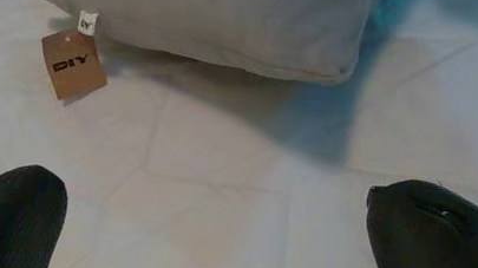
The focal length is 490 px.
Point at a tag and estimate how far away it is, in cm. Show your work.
Position in the image: (71, 59)
Endpoints: (63, 32), (84, 94)
Apparent size = sqrt((84 - 63)**2 + (94 - 32)**2) = 65 px
Actual size ~ 4.6 cm
Depth = focal length * actual size / apparent size = 490 * 4.6 / 65 = 34.7 cm
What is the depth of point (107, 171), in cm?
30.5
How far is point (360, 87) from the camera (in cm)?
29.4
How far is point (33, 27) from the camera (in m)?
0.41
